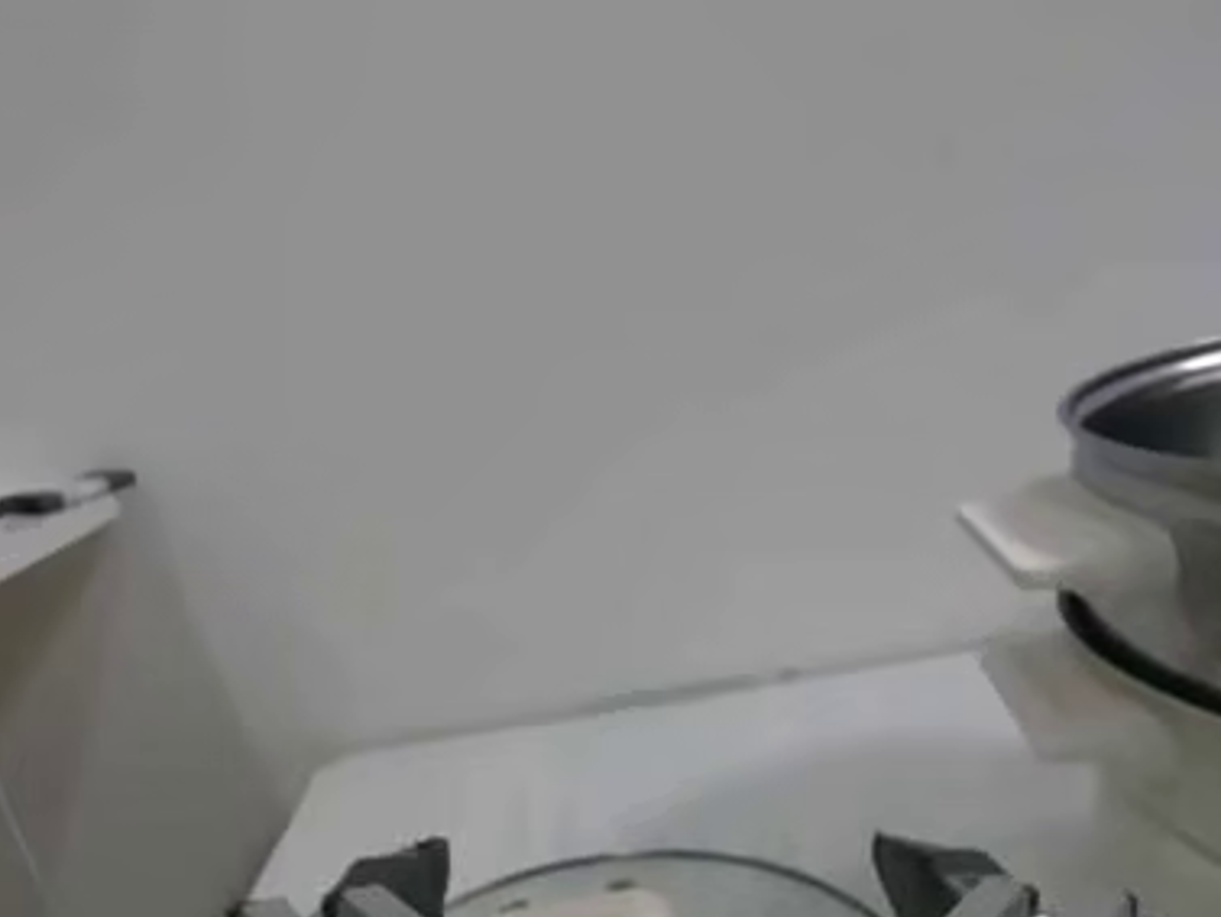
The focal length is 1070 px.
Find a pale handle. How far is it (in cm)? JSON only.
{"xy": [1057, 536], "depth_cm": 33.4}
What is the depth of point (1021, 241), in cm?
65.3
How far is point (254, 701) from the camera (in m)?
0.765
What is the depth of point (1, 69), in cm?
63.7
